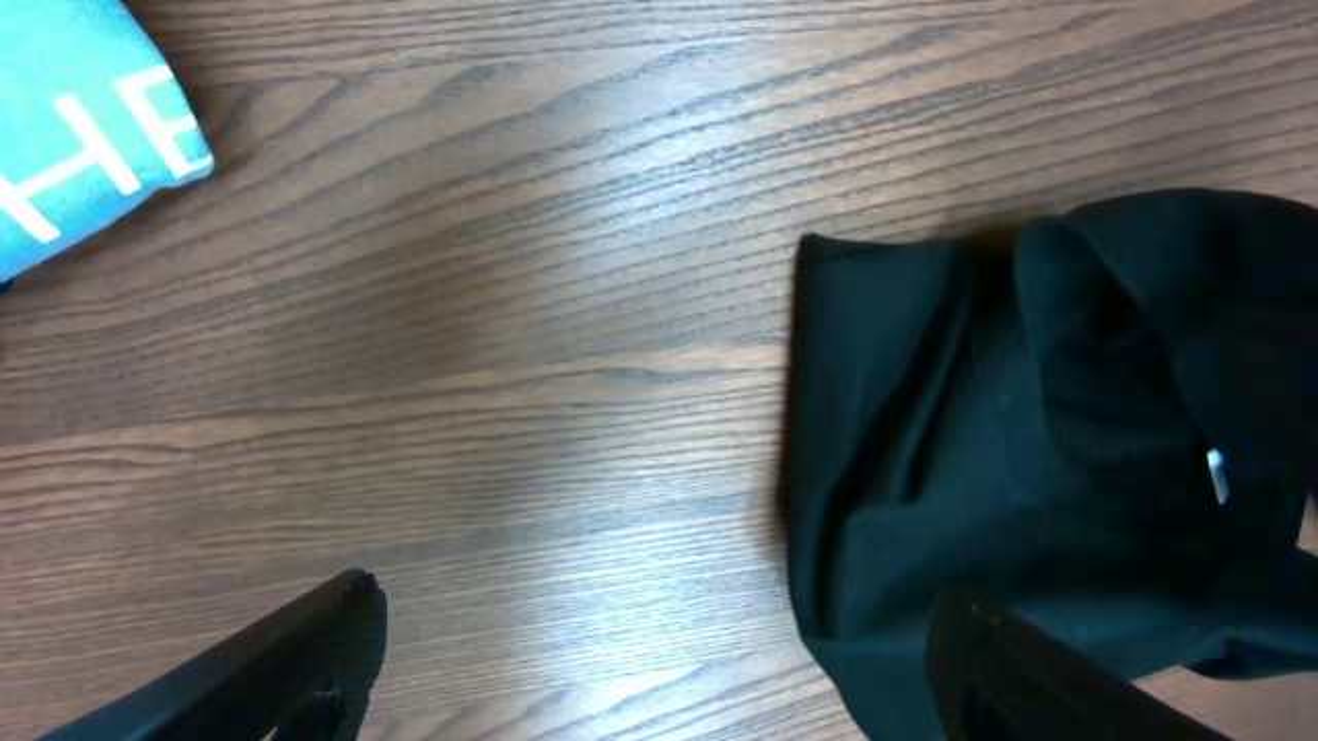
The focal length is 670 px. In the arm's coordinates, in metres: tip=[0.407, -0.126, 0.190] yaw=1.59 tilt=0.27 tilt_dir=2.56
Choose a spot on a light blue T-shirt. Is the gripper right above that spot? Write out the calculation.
Light blue T-shirt: pixel (103, 143)
Where the gripper would land: (589, 343)
Error right in the picture ~ -0.139 m
Error up in the picture ~ 0.074 m
Picture right, in the arm's axes = (cos(yaw), sin(yaw)) = (cos(1.59), sin(1.59)) = (-0.019, 1.000)
Picture up, in the arm's axes = (-sin(yaw), cos(yaw)) = (-1.000, -0.019)
Move = error right * picture right + error up * picture up = -0.139 * (-0.019, 1.000) + 0.074 * (-1.000, -0.019) = (-0.071, -0.140) m
Goal = tip + move = (0.407, -0.126) + (-0.071, -0.140) = (0.336, -0.266) m
Distance to move = sqrt((-0.071)**2 + (-0.140)**2) = 0.157 m
Lined up (within 0.02 m)? 0.157 >= 0.02, so no
